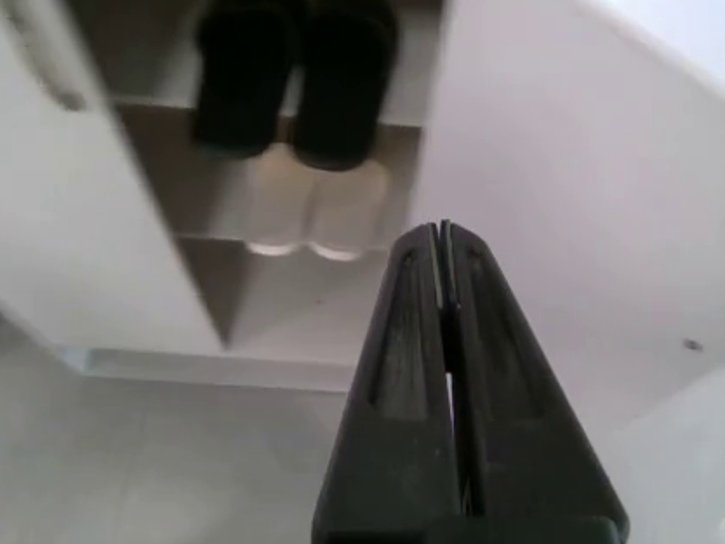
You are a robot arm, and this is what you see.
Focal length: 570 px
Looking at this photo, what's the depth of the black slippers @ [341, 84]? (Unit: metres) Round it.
0.50
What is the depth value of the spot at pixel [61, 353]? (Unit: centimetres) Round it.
91
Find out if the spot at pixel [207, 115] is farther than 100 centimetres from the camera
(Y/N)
N.
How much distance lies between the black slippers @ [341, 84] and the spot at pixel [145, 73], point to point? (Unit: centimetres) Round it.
18
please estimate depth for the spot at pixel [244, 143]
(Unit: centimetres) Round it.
49
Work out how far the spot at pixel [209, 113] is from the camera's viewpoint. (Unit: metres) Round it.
0.49
